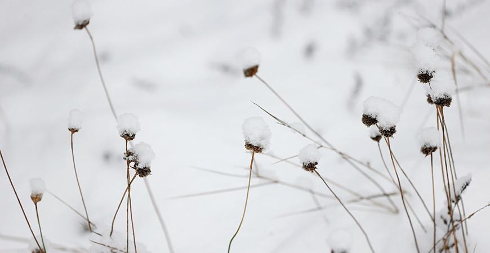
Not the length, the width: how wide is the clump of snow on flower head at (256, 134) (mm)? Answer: 20
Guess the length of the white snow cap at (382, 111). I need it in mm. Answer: 28
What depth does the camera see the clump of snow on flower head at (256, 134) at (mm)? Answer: 318
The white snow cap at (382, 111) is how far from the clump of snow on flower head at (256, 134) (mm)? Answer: 92
